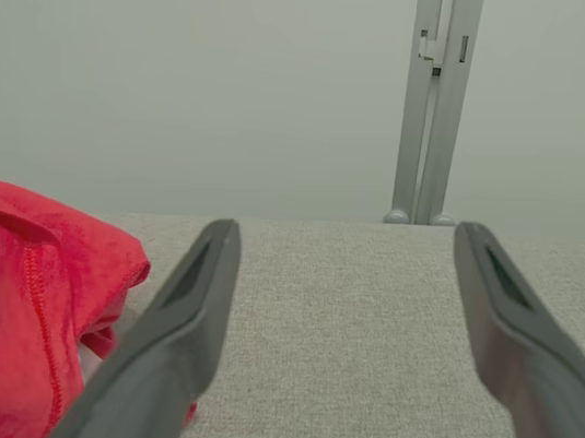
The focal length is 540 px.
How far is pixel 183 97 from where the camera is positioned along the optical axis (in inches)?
28.98

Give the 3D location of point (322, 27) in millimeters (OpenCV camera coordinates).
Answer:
(39, -249, 688)

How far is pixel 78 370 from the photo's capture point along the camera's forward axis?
0.232 metres

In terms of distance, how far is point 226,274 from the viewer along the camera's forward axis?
96 mm

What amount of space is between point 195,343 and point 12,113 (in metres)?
0.783

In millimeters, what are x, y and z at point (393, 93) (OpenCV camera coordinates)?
(138, -173, 723)

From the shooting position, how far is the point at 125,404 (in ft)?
0.232

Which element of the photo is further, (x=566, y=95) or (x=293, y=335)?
(x=566, y=95)

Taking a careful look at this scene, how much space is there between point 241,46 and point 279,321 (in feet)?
1.538

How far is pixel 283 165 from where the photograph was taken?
2.545ft

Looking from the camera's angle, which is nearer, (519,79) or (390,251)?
(390,251)

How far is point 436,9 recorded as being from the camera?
2.207 ft

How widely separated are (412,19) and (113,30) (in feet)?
1.270

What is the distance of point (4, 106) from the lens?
0.749 m

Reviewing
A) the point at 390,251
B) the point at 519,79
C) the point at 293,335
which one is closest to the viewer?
the point at 293,335

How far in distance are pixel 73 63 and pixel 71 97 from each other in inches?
1.84

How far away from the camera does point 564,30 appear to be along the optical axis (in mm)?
669

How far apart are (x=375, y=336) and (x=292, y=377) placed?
62 mm

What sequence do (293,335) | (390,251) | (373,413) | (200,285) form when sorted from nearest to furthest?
1. (200,285)
2. (373,413)
3. (293,335)
4. (390,251)

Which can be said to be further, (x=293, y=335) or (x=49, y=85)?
(x=49, y=85)

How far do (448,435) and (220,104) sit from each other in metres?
0.572

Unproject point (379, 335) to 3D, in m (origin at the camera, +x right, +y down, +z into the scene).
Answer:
(0.054, 0.072, 0.328)

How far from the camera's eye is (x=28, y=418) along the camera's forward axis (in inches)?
7.86
